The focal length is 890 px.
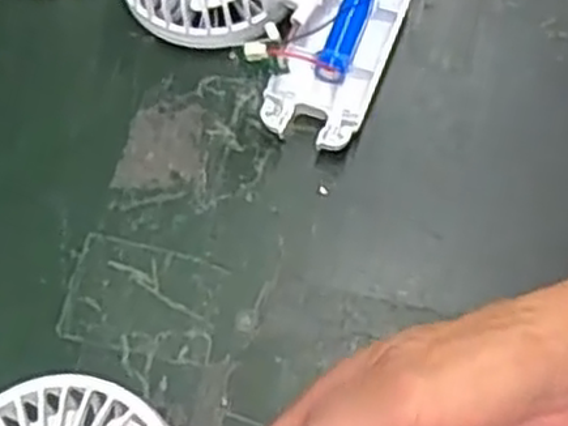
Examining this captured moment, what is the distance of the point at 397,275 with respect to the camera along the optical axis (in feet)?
1.218

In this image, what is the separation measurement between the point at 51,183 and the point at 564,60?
238 millimetres

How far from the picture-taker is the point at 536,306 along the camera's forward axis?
0.952 feet

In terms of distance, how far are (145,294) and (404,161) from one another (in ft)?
0.408

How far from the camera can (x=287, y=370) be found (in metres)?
0.358

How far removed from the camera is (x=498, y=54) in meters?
0.409

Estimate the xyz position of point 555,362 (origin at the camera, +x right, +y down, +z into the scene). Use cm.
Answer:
(8.5, 4.6, 28.0)

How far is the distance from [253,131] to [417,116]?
0.240 feet

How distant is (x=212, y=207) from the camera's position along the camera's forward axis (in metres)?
0.386

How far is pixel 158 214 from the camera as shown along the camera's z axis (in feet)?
1.265

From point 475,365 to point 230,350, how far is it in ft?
0.385

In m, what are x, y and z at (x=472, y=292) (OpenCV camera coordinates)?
(0.078, 0.032, 0.370)

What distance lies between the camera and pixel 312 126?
397 millimetres

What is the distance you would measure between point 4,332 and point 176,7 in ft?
0.519

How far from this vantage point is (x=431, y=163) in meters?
0.390

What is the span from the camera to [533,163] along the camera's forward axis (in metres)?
0.387

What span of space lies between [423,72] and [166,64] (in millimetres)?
119

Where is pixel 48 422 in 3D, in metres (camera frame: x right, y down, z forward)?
(-0.080, 0.071, 0.312)
